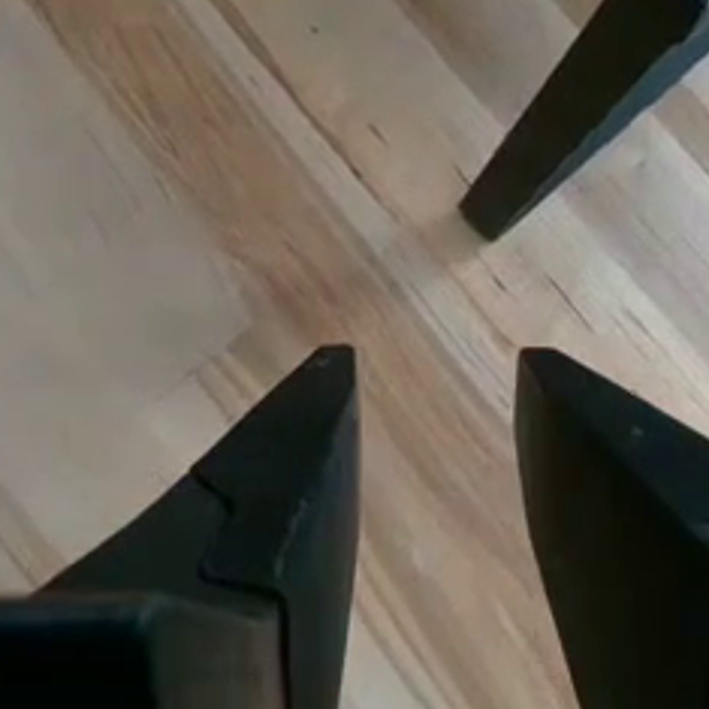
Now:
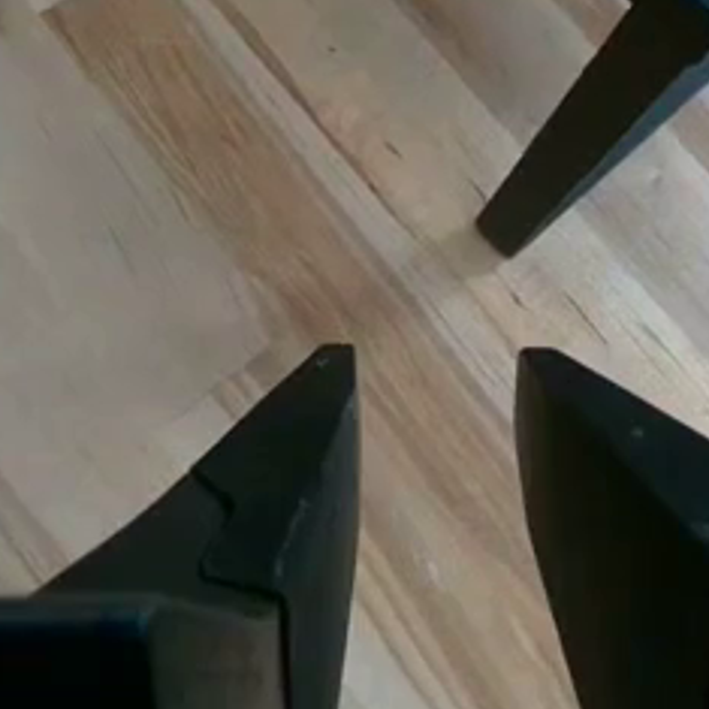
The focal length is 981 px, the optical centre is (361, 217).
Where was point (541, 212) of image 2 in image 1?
[524, 196]
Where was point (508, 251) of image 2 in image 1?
[491, 235]
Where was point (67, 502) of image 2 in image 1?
[51, 490]
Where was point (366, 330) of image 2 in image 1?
[349, 313]
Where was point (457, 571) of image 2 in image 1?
[437, 555]
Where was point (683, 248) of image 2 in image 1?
[666, 234]
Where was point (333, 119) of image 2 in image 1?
[316, 102]
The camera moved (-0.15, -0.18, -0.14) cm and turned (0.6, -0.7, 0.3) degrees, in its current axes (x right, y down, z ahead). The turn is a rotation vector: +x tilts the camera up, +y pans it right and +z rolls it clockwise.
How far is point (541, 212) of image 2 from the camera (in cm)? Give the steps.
Same point in image 1: (524, 196)
Lens distortion: small
With the camera's turn undone = (524, 196) rotated by (-0.6, 0.7, -0.3) degrees = (536, 205)
Parallax in y = 205 − 212 = -7 px, too small to triangulate
Depth ≈ 25.2 cm
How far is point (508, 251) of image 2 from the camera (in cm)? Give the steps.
Same point in image 1: (491, 235)
Lens distortion: small
With the camera's turn undone = (491, 235) rotated by (-0.6, 0.7, -0.3) degrees = (503, 245)
Parallax in y = 245 − 251 = -6 px, too small to triangulate
Depth ≈ 28.3 cm
